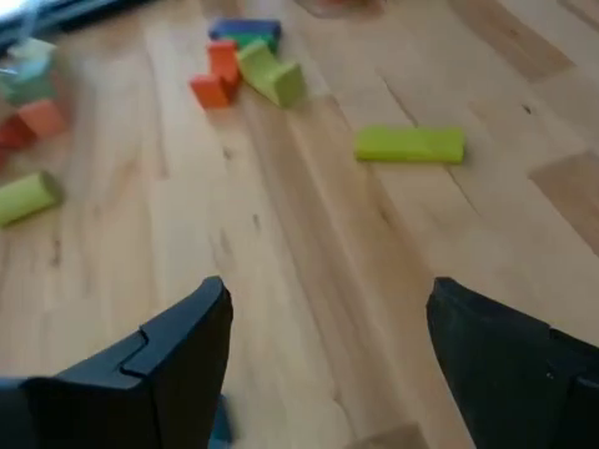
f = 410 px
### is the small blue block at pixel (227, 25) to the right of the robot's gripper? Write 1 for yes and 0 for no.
0

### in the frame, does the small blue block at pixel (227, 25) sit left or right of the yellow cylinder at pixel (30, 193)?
right

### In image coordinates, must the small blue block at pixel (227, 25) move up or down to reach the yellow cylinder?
down

